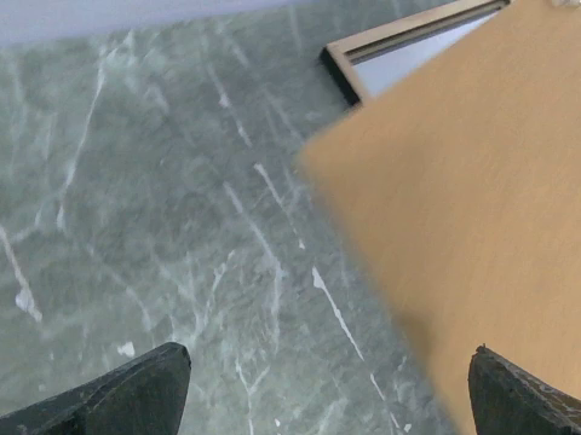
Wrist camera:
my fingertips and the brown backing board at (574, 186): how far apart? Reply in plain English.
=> The separation between the fingertips and the brown backing board at (574, 186) measures 10.3 cm.
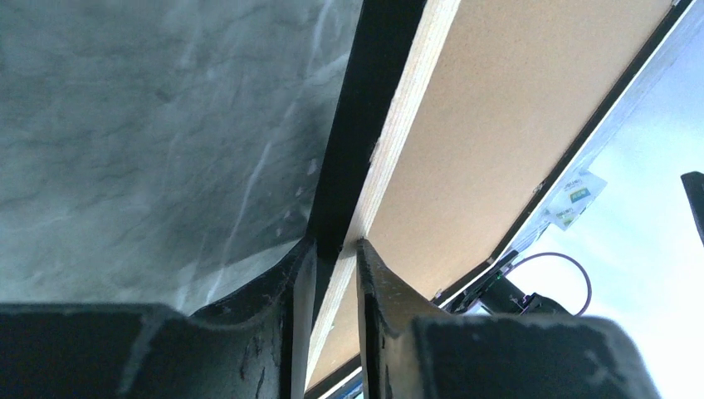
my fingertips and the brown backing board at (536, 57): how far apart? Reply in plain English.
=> The separation between the fingertips and the brown backing board at (536, 57) measures 15.1 cm.
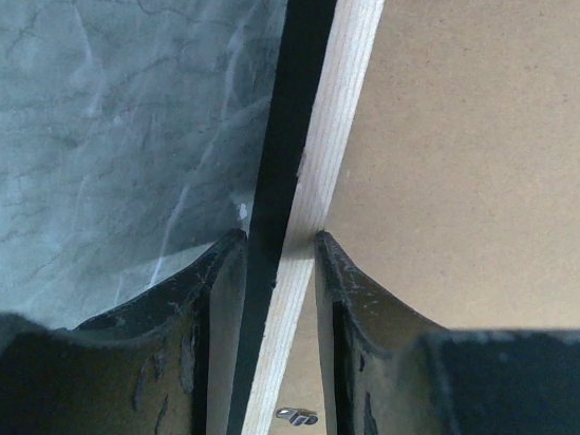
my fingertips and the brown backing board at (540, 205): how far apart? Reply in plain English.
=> The separation between the fingertips and the brown backing board at (540, 205) measures 12.2 cm.
